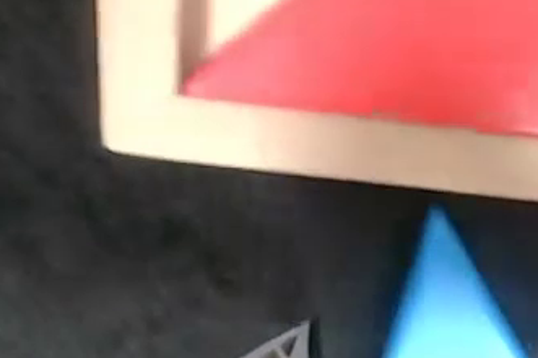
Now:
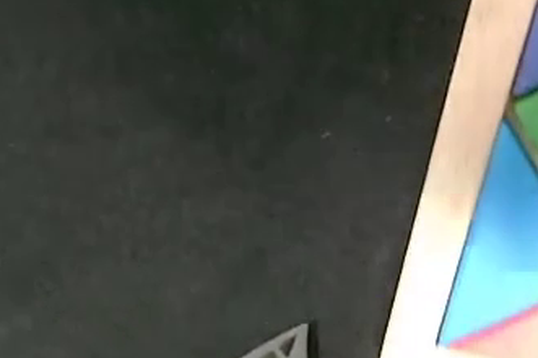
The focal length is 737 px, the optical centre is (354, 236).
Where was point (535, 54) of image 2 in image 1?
out of view
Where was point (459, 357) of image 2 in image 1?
[257, 128]
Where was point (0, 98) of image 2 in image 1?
out of view
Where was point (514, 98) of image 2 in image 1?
out of view
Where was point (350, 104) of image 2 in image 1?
out of view
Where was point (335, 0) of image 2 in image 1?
out of view
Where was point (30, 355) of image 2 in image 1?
out of view
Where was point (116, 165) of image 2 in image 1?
out of view
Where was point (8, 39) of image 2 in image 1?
out of view
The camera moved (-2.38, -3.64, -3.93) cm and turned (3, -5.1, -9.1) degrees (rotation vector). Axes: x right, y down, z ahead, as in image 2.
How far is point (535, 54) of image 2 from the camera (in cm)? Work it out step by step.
In image 1: out of view, so can't triangulate
Depth by eye ≈ 12.4 cm
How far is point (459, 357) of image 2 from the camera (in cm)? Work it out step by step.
In image 1: (257, 128)
Lens distortion: small
Corrected for the turn = (257, 128) rotated by (-3, 5.1, 9.1) degrees = (338, 159)
Shift in y = 159 - 357 = -198 px
Pixels from centre = 159 - 236 = -77 px
Depth = (focal length · move down - pixels from centre · move ahead) / shift = (737 · (-3.64) - (-77) · (-3.93)) / (-198) = (-2682.68 - 302.61) / (-198) = -2985.29 / (-198) = 15.1 cm
